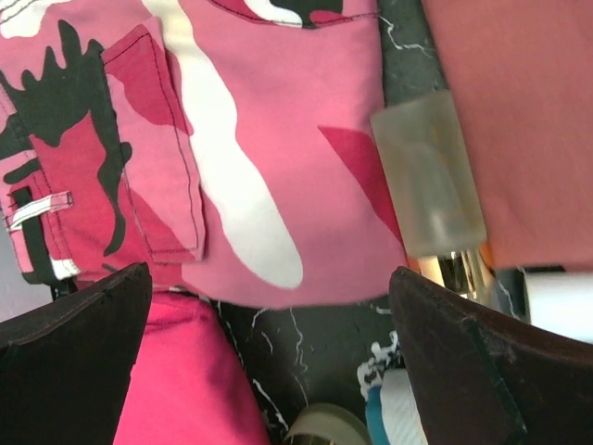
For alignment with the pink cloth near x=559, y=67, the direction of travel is right.
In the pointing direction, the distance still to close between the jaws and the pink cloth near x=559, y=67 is 61 millimeters.
